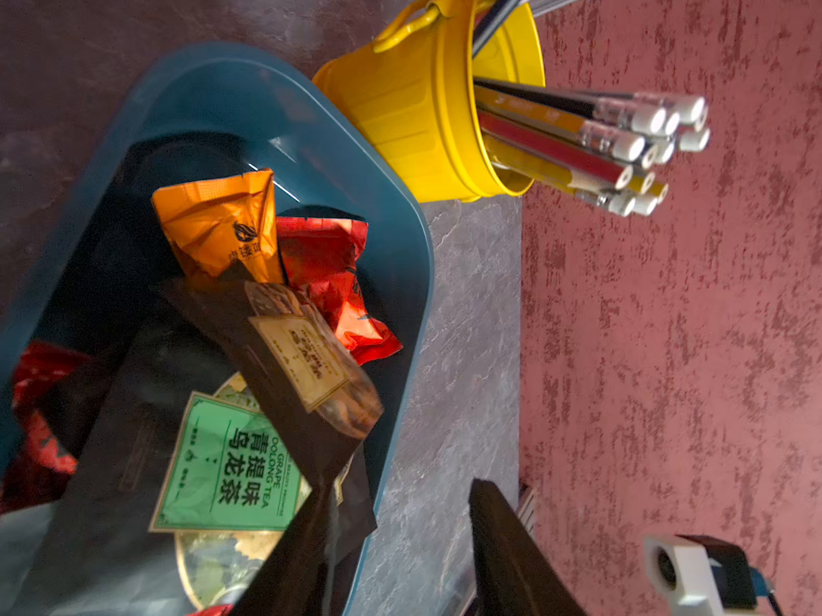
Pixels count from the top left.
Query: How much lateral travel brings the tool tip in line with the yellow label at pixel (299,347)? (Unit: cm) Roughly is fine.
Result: Left 4 cm
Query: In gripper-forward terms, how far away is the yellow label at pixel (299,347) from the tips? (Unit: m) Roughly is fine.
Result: Roughly 0.05 m
